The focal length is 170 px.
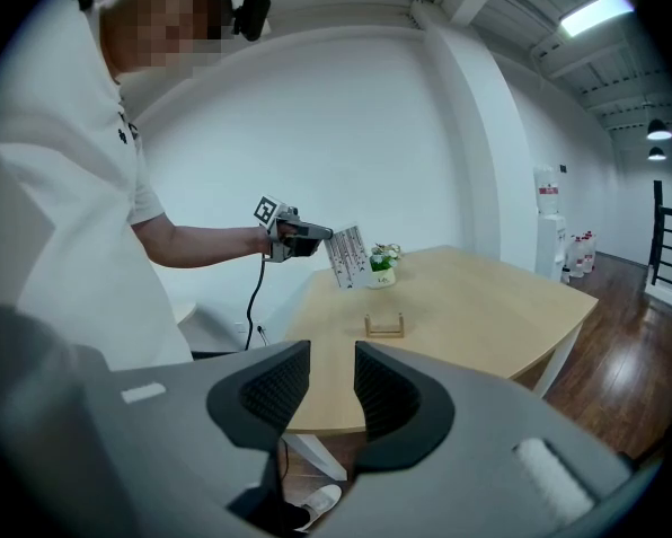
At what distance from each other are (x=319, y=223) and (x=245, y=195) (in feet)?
1.810

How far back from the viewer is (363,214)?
3.444ft

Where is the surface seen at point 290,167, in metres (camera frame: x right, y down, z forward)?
(-0.290, -0.646, 0.960)

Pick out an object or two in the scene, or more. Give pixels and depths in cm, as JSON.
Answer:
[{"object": "stand", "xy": [383, 325], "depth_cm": 47.6}]

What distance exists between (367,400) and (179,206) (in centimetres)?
166.3

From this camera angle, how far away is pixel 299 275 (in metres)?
1.183

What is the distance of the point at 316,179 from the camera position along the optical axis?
38.75 inches

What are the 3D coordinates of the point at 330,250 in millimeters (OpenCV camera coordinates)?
(-11, -41, 384)

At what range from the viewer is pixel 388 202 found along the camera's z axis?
1.027 meters

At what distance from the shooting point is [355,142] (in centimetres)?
91.4

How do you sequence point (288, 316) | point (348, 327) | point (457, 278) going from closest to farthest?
point (348, 327) → point (457, 278) → point (288, 316)

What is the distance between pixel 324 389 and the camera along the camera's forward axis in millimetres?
310

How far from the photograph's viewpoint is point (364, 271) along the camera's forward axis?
1.188ft

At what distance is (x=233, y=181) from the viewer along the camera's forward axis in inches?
38.47

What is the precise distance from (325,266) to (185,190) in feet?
4.126

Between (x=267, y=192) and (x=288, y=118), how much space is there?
1.698 feet

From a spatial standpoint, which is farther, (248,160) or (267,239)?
(248,160)

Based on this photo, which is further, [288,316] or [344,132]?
[288,316]
